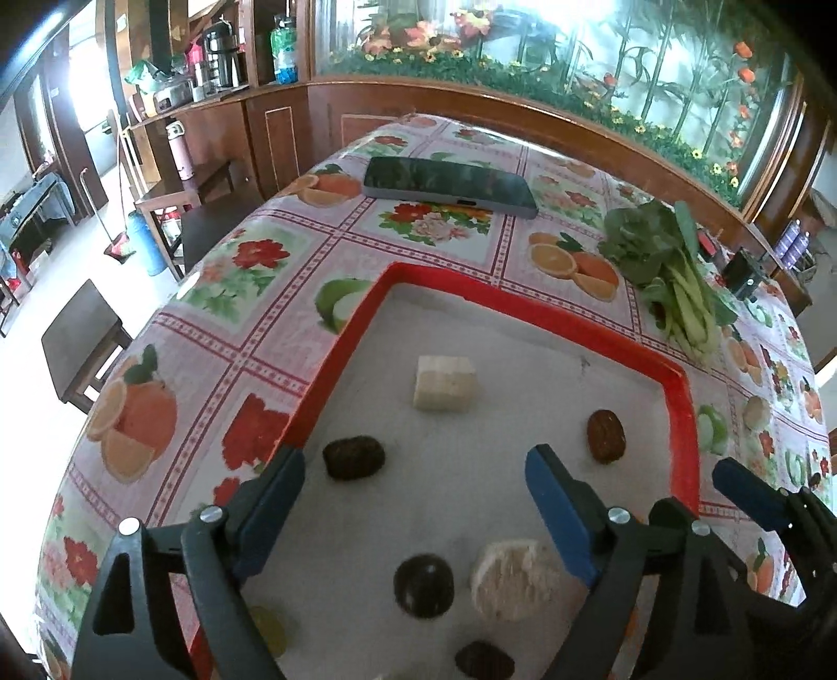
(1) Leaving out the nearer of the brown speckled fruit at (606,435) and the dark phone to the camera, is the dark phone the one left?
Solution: Yes
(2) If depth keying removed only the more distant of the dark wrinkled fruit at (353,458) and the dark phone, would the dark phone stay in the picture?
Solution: No
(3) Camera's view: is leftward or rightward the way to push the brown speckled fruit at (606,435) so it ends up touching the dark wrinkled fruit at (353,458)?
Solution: Leftward
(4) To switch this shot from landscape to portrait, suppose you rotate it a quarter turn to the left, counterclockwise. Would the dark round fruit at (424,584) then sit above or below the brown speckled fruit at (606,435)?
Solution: Below
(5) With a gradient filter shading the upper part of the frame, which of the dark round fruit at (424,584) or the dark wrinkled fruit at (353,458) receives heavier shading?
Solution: The dark wrinkled fruit
